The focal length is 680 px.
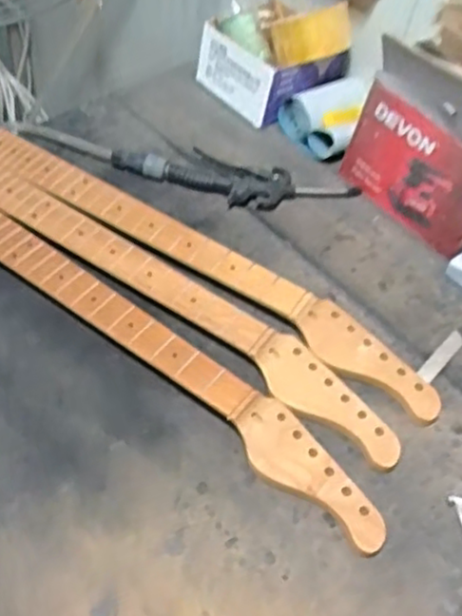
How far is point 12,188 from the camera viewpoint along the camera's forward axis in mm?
833

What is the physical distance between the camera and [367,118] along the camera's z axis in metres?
0.89

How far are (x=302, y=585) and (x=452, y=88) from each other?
1.738ft

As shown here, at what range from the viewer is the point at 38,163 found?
0.86 m

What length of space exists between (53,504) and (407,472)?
0.35m

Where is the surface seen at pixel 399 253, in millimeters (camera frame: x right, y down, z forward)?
(204, -64, 875)

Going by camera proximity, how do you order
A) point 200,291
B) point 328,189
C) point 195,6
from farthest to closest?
point 195,6
point 328,189
point 200,291

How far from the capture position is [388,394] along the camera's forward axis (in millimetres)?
730

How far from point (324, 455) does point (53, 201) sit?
44.4 centimetres

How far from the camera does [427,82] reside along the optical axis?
0.79m

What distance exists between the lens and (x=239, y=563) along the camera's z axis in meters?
0.61

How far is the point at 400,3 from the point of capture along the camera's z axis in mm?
933

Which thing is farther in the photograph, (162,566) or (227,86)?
(227,86)

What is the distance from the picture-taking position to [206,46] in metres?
1.01

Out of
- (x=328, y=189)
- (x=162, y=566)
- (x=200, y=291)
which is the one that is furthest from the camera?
(x=328, y=189)

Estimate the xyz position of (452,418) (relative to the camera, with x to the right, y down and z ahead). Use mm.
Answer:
(229, 119, 732)

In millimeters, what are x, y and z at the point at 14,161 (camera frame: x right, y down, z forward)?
(-279, -186, 862)

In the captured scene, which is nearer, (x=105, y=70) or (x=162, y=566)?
(x=162, y=566)

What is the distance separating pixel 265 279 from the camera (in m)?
0.79

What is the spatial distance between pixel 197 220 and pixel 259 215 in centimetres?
7.9

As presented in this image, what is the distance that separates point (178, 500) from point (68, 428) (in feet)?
0.44

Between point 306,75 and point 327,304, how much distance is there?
37.4cm
